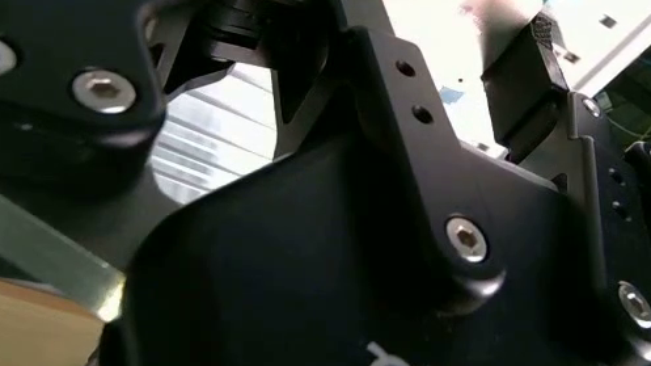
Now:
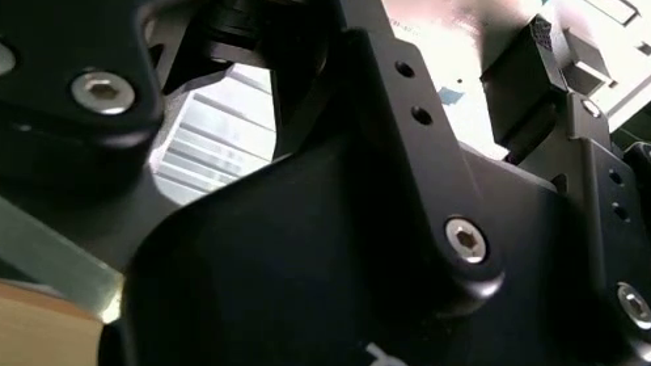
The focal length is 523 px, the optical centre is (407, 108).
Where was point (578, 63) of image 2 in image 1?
hidden
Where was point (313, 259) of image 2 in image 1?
on the gripper
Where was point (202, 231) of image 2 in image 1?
on the gripper
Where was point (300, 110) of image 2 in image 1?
on the gripper
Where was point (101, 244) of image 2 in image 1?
on the gripper
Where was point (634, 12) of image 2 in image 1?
out of view
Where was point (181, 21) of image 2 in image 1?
on the gripper
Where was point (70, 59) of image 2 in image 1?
on the gripper
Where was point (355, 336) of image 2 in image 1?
on the gripper
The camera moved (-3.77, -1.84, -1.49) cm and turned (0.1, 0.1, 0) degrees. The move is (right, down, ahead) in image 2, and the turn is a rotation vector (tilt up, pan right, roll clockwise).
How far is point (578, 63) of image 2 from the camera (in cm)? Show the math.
In image 1: hidden, so can't triangulate
Estimated depth ≈ 36.7 cm
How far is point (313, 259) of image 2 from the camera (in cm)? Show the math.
In image 1: it moves with the camera, so can't triangulate
Estimated depth ≈ 6.5 cm
